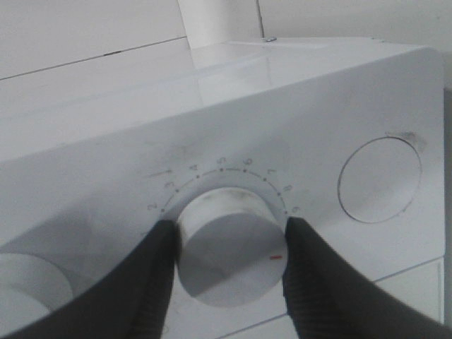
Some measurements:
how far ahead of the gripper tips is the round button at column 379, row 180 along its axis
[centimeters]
2.1 centimetres.
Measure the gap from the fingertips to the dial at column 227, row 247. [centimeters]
1.3 centimetres.
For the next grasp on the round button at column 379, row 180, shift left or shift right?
Right.
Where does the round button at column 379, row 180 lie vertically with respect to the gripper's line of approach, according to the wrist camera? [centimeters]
1.5 centimetres up.
